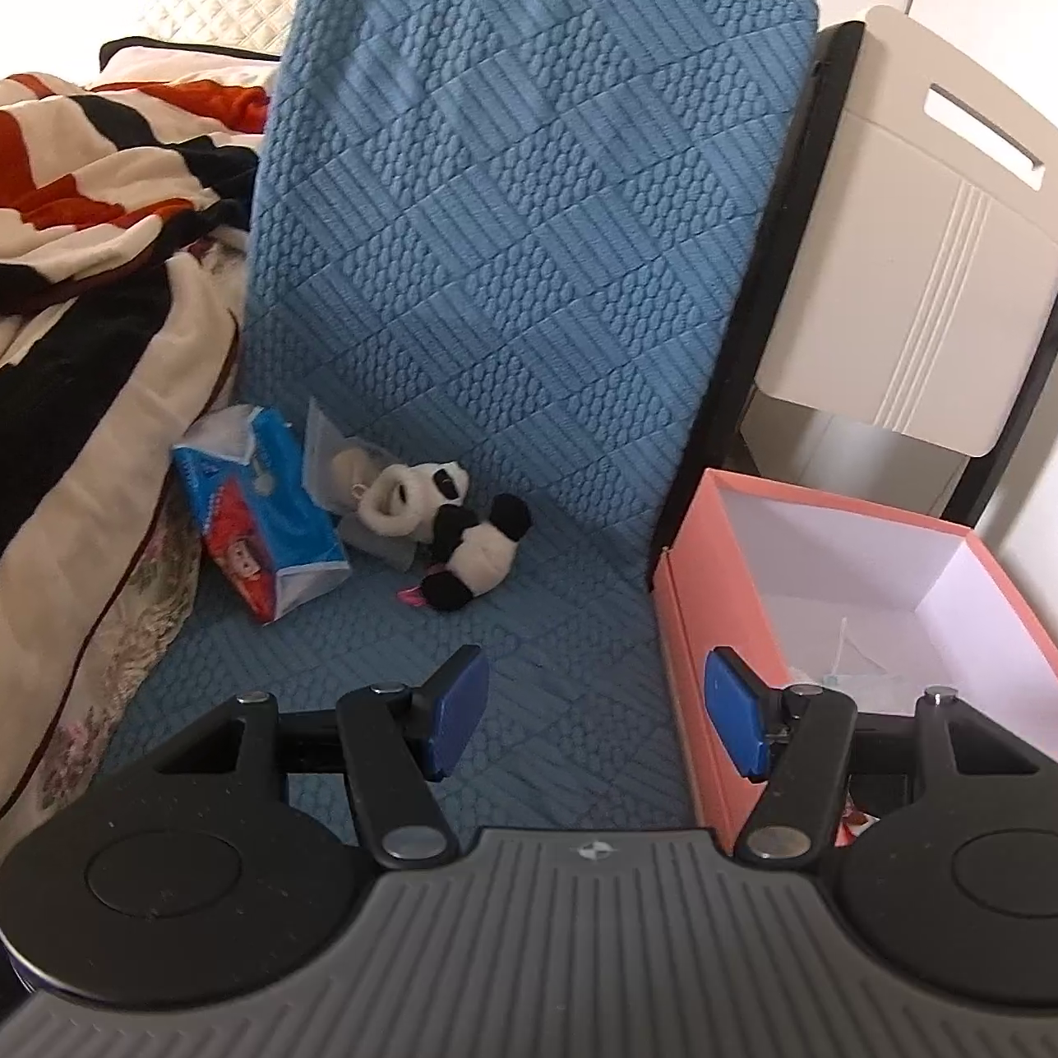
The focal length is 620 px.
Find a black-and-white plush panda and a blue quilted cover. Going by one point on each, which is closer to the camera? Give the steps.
Black-and-white plush panda: pixel (477, 554), depth ≈ 43.3 cm
Blue quilted cover: pixel (509, 205), depth ≈ 37.0 cm
Comparison: 37.0 < 43.3
Closer: blue quilted cover
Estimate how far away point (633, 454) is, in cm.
47.4
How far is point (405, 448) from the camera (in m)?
0.474
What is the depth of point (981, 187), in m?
0.380
